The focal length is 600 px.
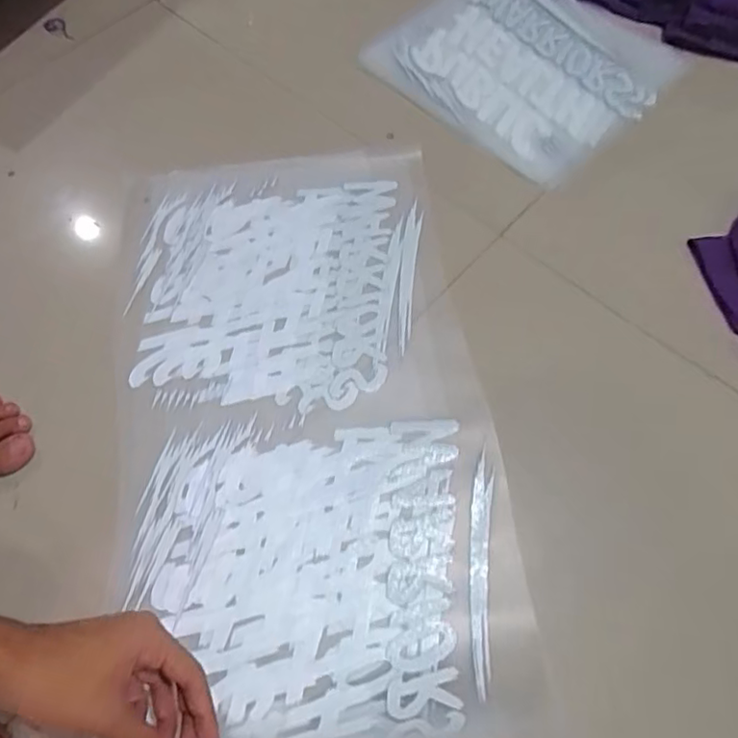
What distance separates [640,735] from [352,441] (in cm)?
29.4

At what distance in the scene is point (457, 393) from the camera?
584mm

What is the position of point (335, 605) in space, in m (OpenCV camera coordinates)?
(-0.030, 0.183, 0.505)

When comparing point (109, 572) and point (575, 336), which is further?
point (575, 336)

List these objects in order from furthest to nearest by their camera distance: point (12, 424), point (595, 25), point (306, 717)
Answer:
point (595, 25) → point (12, 424) → point (306, 717)

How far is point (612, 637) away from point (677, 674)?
5.1 centimetres

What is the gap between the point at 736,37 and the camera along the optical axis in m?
0.802

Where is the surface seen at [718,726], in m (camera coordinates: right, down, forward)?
(0.252, 0.259, 0.531)

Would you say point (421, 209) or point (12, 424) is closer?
point (12, 424)

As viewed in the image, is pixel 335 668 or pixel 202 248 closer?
pixel 335 668

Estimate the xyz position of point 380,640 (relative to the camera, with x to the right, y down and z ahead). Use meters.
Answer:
(0.005, 0.204, 0.499)

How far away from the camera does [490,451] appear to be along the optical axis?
55.9 cm

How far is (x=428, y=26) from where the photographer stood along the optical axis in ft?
2.590

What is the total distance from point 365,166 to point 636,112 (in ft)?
1.123

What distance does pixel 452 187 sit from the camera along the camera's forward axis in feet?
2.220

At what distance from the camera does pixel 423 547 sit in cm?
53.0

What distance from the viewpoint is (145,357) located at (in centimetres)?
56.6

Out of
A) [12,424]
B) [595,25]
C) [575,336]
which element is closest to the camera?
[12,424]

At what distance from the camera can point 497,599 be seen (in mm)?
523

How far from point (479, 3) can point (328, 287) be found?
0.504 meters

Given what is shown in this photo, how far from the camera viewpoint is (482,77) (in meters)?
0.749

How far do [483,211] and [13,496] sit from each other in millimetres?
547

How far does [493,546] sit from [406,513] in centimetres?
7.3
